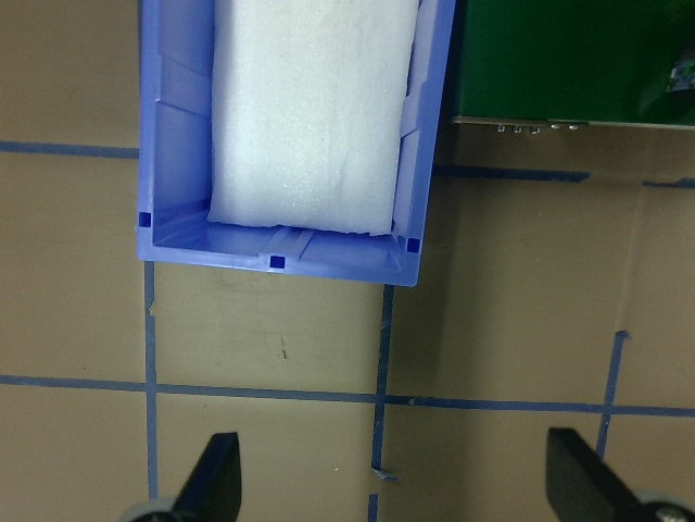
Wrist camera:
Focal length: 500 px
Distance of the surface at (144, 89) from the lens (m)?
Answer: 0.340
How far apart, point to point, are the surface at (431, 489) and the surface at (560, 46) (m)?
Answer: 0.454
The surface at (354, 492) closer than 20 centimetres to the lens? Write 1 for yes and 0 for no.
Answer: 0
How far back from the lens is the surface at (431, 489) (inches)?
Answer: 21.8
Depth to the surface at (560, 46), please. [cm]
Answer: 39.4
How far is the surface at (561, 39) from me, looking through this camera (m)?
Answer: 0.393
